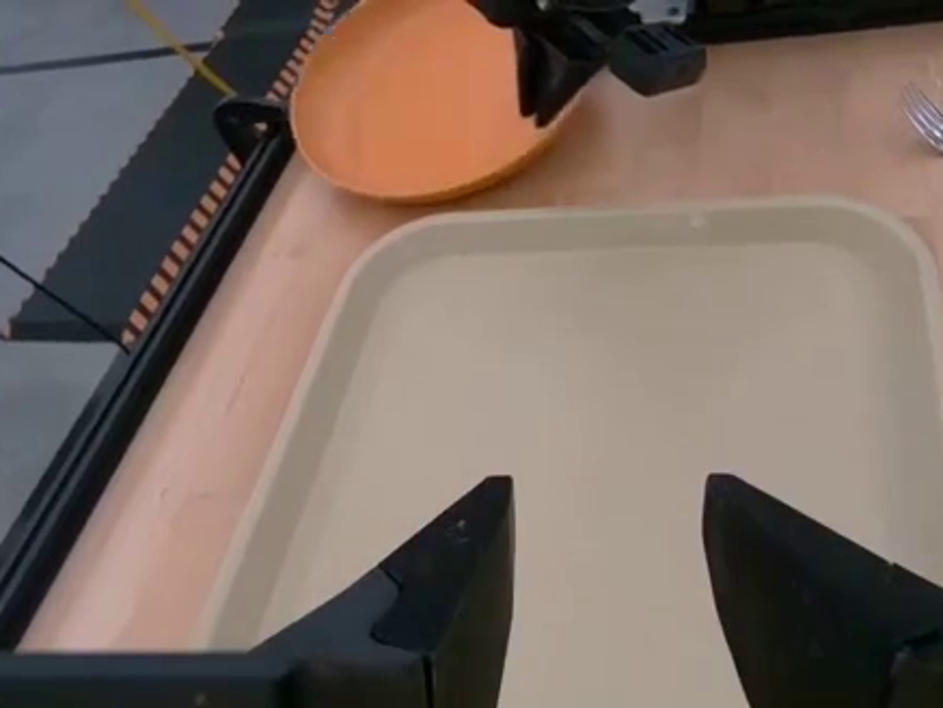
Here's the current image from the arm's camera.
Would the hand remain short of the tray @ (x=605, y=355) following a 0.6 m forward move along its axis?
No
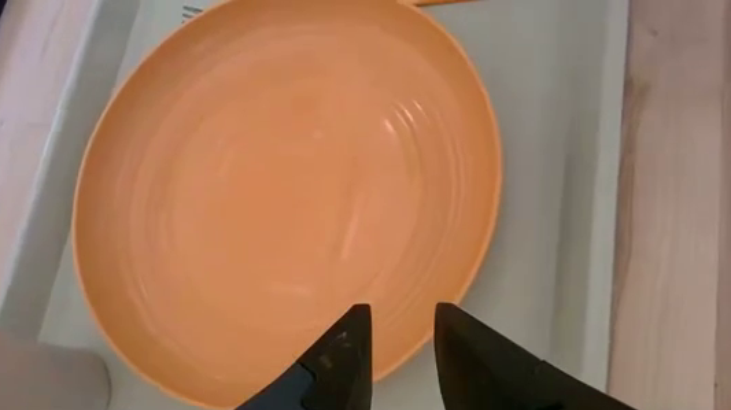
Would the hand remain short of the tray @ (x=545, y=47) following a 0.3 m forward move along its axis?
No
